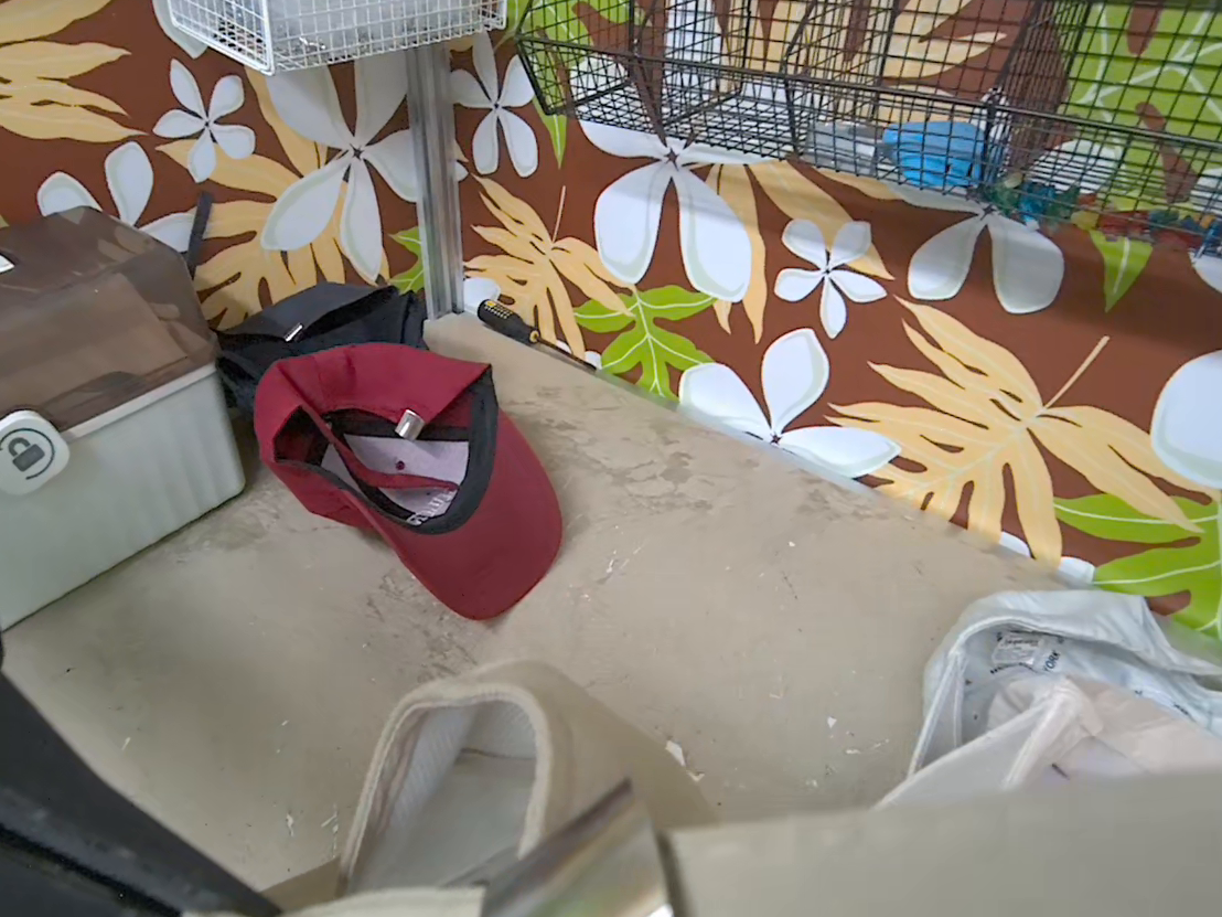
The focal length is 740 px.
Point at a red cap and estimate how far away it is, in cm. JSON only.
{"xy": [393, 444], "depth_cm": 64.3}
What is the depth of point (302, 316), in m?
0.739
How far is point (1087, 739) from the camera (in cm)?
39.2
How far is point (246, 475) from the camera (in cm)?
71.1
